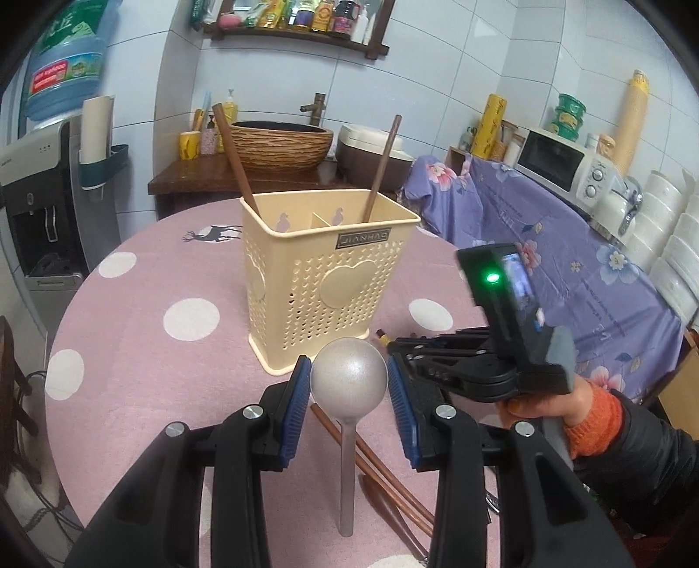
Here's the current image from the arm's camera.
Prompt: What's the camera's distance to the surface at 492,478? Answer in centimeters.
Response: roughly 20 cm

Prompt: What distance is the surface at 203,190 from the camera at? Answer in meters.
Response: roughly 0.65 m

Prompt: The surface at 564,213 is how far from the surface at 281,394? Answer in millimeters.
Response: roughly 1028 mm

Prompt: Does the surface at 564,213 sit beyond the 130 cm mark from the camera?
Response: no

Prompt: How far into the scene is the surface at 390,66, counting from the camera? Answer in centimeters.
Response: roughly 88 cm

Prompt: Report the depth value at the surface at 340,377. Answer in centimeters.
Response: roughly 11 cm

